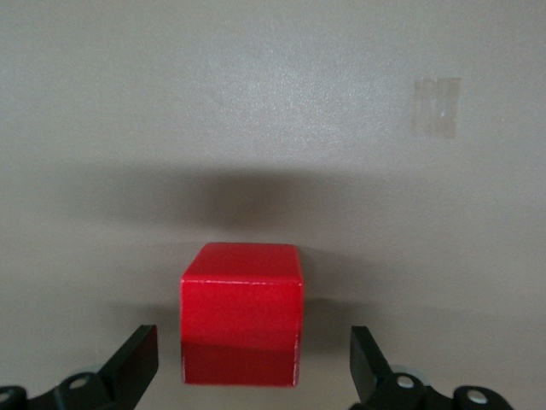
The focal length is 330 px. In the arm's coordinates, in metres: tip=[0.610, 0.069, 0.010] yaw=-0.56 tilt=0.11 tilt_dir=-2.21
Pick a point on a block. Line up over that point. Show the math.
Block: at (241, 313)
Spot straight below the gripper: (254, 333)
Offset right in the image ≈ -0.003 m
Offset up in the image ≈ 0.027 m
Image right, in the arm's axes = (cos(yaw), sin(yaw)) = (cos(-0.56), sin(-0.56)) = (0.847, -0.531)
Image up, in the arm's axes = (-sin(yaw), cos(yaw)) = (0.531, 0.847)
Move = offset right · image right + offset up · image up = -0.003 · (0.847, -0.531) + 0.027 · (0.531, 0.847) = (0.012, 0.024) m
Goal = tip + move = (0.610, 0.069) + (0.012, 0.024) = (0.622, 0.093) m
Distance to move = √(0.012² + 0.024²) = 0.027 m
Lined up to begin with (within 0.02 m)? 0.027 ≥ 0.02, so no
